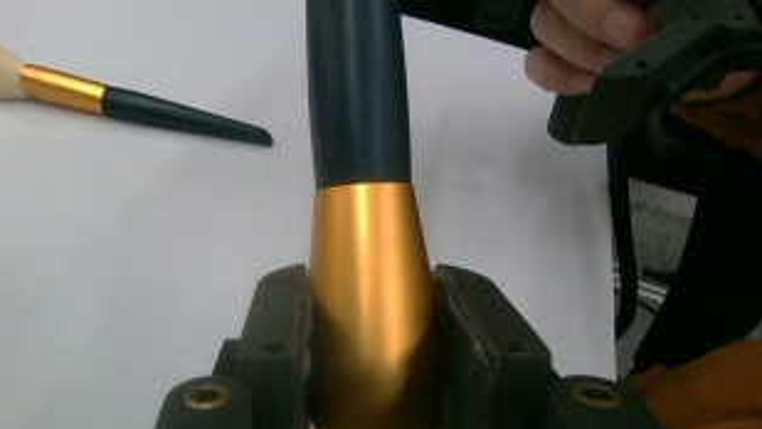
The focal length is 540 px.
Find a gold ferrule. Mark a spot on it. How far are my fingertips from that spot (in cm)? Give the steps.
Where the fingertips would meet: at (366, 311), depth ≈ 11.4 cm
Gold ferrule: at (373, 385), depth ≈ 7.5 cm
Forward = object depth - fingertip depth = 7.5 - 11.4 = -3.9 cm
Right of the fingertips ≈ -0.2 cm
Down from the fingertips ≈ 0.8 cm
Distance = sqrt(forward^2 + right^2 + down^2) = sqrt((-3.9)^2 + (-0.2)^2 + 0.8^2) = 4.0 cm
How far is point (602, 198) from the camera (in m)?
0.34
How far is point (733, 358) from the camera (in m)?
0.34
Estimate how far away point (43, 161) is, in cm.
28.0
